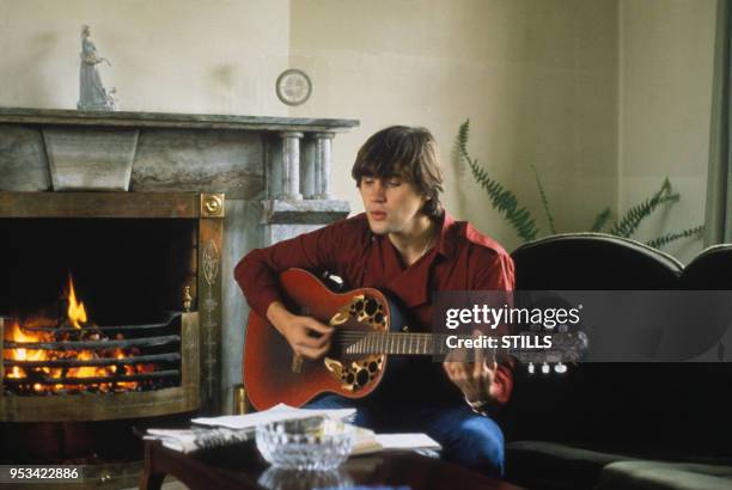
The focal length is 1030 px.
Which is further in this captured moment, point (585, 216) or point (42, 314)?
point (585, 216)

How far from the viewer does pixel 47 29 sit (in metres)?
3.36

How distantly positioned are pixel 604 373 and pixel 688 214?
169cm

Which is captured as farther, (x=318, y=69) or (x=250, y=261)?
(x=318, y=69)

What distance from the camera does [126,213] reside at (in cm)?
330

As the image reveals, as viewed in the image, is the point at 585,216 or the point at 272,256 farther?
the point at 585,216

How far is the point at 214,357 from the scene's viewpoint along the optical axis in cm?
342

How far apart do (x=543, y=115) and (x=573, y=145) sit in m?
0.19

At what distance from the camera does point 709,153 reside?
3.85 m

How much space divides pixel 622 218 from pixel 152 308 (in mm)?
2040

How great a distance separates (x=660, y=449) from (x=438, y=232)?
2.46ft

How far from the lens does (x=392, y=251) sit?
2.49 meters

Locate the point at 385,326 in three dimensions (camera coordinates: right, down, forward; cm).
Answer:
(4, 19, 232)

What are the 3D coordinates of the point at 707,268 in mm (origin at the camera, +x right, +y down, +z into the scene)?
(817, 56, 2453)

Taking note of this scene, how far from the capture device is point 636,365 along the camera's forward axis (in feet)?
8.42

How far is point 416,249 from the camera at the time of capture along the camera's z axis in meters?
2.50

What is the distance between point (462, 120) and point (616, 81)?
76cm

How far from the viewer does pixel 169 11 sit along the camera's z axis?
3506mm

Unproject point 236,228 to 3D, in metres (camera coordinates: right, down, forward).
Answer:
(-0.44, -0.05, 3.46)

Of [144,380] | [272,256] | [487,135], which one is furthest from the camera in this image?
[487,135]

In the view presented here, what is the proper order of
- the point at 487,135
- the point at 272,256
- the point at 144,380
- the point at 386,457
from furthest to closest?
the point at 487,135 → the point at 144,380 → the point at 272,256 → the point at 386,457

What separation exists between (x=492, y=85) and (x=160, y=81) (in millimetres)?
1410

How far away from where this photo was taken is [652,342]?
2582 mm
